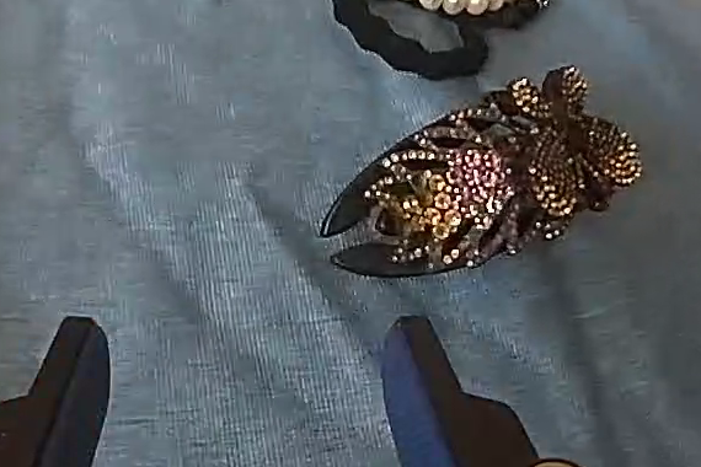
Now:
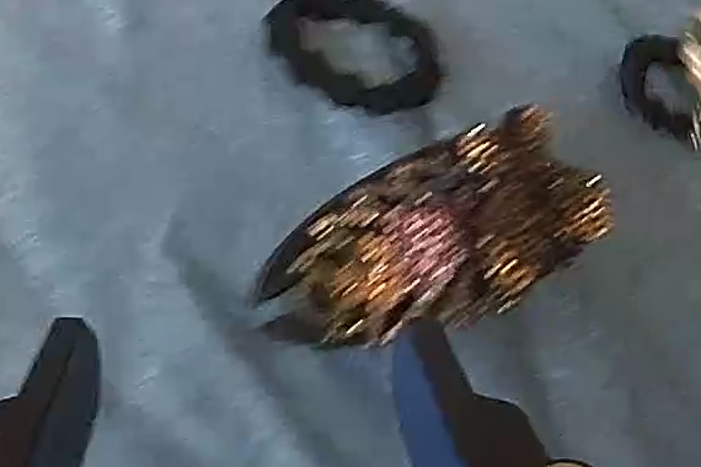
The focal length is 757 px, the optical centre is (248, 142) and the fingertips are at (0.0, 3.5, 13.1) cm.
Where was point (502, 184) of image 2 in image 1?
[544, 131]
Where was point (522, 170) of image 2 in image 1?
[562, 119]
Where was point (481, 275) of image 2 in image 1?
[527, 208]
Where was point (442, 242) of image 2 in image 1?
[493, 178]
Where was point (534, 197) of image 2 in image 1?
[573, 143]
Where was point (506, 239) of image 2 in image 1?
[548, 176]
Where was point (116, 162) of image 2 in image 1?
[199, 114]
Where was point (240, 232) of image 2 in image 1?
[313, 174]
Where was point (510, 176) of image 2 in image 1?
[552, 123]
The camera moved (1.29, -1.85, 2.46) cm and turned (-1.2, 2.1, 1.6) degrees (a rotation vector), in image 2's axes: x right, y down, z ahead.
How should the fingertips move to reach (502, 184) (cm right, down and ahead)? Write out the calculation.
Same point in image 1: (544, 131)
Lens distortion: noticeable, but triangulation still works here
Without the rotation = (544, 131) rotated by (1.2, -2.1, -1.6) degrees = (512, 108)
Disparity in y = 108 - 184 = -76 px
Pixels from centre = 108 - 142 = -34 px
Depth = (focal length * move down - pixels from centre * move ahead) / disparity = (757 * (-1.85) - (-34) * 2.46) / (-76) = (-1400.45 - (-83.64)) / (-76) = -1316.81 / (-76) = 17.3 cm
Right of the camera ≈ 6.1 cm
Down from the camera ≈ 1.0 cm
Offset = (right, down, depth) - fingertips = (6.1, 1.0, 17.3) - (0.0, 3.5, 13.1) = (6.1, -2.5, 4.2) cm
Between the fingers? no
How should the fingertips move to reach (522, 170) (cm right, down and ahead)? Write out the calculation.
Same point in image 1: (562, 119)
Lens distortion: noticeable, but triangulation still works here
Without the rotation = (562, 119) rotated by (1.2, -2.1, -1.6) degrees = (529, 95)
Disparity in y = 95 - 170 = -75 px
Pixels from centre = 95 - 142 = -47 px
Depth = (focal length * move down - pixels from centre * move ahead) / disparity = (757 * (-1.85) - (-47) * 2.46) / (-75) = (-1400.45 - (-115.62)) / (-75) = -1284.83 / (-75) = 17.1 cm
Right of the camera ≈ 6.5 cm
Down from the camera ≈ 0.7 cm
Offset = (right, down, depth) - fingertips = (6.5, 0.7, 17.1) - (0.0, 3.5, 13.1) = (6.5, -2.8, 4.0) cm
Between the fingers? no
